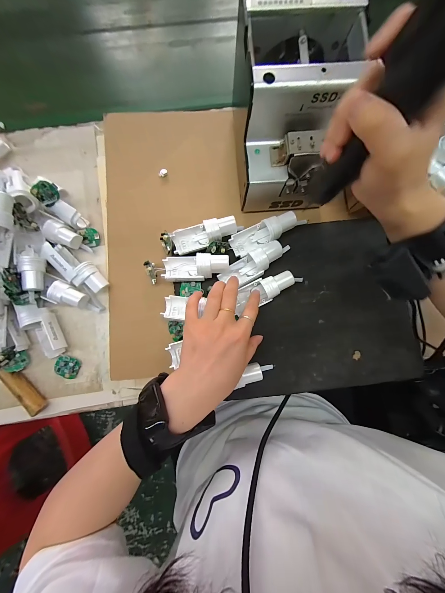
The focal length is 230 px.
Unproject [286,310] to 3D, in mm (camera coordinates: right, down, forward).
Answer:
(93, 20, 328)

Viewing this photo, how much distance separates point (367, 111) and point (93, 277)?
33.6 centimetres

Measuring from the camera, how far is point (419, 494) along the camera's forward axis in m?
0.173

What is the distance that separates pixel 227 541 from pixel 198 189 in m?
0.417

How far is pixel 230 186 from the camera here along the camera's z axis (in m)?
0.372

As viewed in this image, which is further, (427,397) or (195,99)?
(427,397)

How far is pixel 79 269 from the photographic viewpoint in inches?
12.34

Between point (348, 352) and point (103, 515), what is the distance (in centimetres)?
34.6

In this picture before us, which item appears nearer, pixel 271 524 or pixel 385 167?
pixel 385 167

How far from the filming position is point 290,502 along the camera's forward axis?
0.648 feet

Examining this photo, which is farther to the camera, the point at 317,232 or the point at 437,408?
the point at 437,408

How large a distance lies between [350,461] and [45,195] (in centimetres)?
47.5

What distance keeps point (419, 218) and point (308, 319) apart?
0.176 metres

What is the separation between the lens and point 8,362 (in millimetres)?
304

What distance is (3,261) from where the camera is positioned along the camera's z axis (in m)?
0.282

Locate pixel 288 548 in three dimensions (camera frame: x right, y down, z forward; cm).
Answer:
(5.0, 18.9, 16.9)

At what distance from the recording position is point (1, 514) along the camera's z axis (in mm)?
644

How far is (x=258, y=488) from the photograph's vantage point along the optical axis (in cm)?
20.9

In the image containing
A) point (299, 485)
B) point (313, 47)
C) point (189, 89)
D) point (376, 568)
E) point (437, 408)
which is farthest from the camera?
point (437, 408)

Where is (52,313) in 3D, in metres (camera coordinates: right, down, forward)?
(-0.246, 0.024, 0.327)

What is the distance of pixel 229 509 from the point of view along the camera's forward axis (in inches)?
7.88

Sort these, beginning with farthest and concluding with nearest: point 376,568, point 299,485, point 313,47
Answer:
1. point 313,47
2. point 299,485
3. point 376,568

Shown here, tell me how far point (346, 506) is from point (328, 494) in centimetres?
1.5
